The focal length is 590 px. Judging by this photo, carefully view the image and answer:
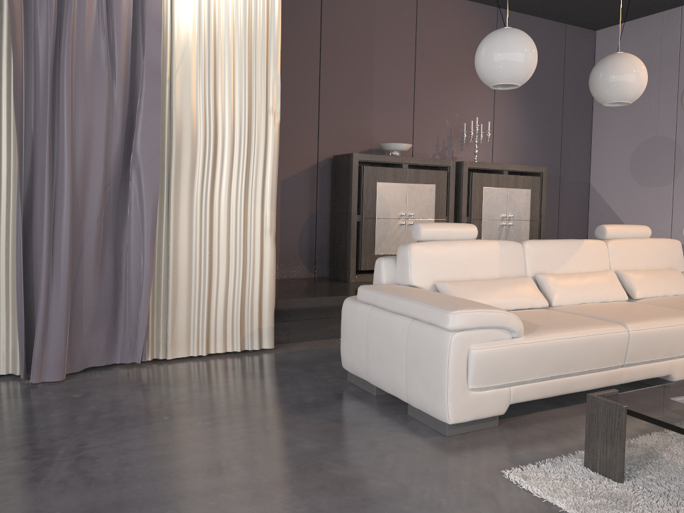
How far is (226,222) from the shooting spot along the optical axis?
3605 millimetres

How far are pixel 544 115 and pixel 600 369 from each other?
13.7 feet

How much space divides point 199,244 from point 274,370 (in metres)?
0.87

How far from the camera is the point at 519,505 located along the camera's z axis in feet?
6.19

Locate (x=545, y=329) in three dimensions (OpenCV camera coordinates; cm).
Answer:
(92, 46, 269)

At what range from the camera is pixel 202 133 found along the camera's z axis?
3512mm

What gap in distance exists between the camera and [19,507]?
1.80 m

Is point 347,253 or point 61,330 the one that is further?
point 347,253

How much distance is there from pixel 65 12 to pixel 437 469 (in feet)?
9.05

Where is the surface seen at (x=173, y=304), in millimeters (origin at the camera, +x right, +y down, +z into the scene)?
(-989, 455, 3468)

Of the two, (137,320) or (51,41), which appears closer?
(51,41)

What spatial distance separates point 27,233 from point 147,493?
5.55 feet

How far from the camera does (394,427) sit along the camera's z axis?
2.53 meters

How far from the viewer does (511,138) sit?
20.4ft

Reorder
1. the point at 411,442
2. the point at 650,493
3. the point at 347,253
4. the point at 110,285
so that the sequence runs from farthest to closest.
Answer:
1. the point at 347,253
2. the point at 110,285
3. the point at 411,442
4. the point at 650,493

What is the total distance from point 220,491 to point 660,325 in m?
2.30

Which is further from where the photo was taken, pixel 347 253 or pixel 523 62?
pixel 347 253

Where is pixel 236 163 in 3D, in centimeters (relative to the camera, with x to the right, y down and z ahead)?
(-65, -39, 362)

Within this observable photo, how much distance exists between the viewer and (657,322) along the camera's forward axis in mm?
2999

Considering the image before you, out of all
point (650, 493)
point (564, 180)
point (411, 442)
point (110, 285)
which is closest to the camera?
point (650, 493)

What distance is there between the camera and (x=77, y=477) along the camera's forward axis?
200 cm

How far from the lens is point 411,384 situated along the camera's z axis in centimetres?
260

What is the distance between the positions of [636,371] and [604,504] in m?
1.26
